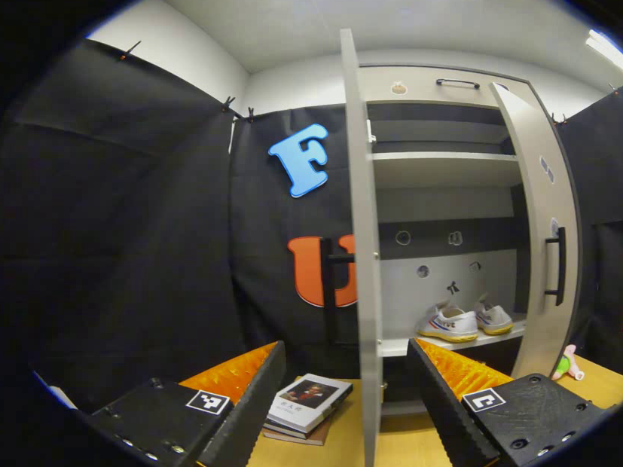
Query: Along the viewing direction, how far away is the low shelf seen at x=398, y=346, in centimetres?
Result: 44.1 centimetres.
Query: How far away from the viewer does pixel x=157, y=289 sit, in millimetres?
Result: 612 millimetres.
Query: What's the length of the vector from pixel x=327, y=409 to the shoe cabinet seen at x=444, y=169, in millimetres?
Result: 703 millimetres.
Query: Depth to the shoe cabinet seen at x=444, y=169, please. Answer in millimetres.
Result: 466 millimetres.
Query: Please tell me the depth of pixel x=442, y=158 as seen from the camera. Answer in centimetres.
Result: 40.6 centimetres.
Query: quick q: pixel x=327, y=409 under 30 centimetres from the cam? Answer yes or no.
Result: No.
